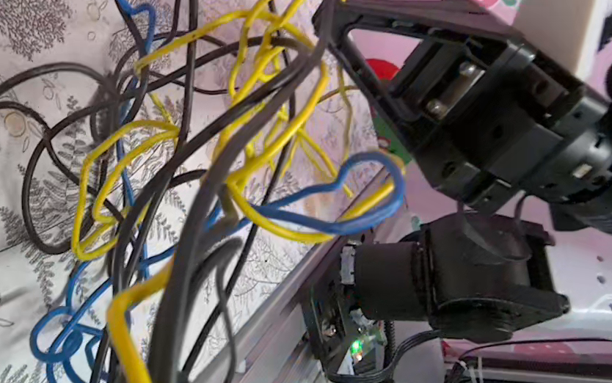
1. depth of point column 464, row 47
It's about 9.5 inches away.
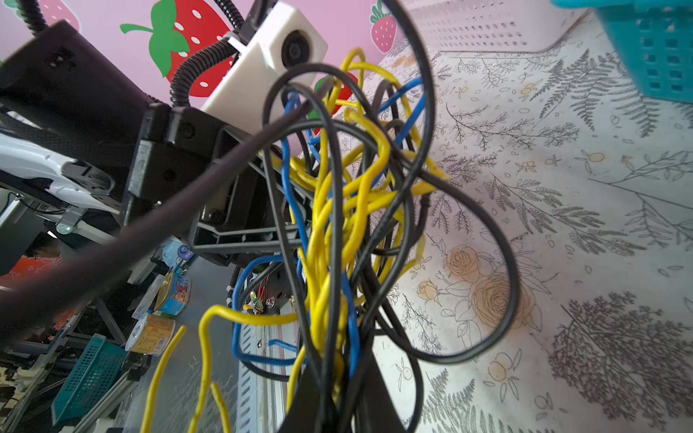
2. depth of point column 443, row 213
It's about 9.8 inches away.
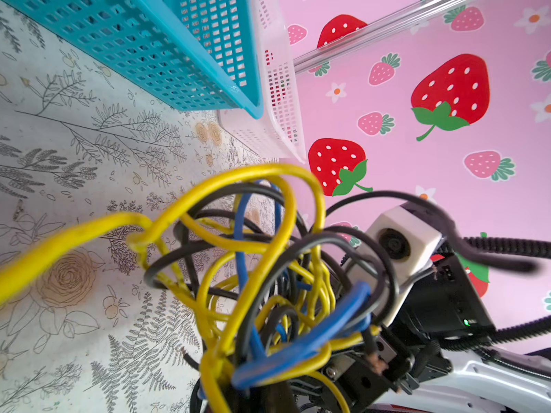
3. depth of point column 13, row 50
It's about 5.6 inches away.
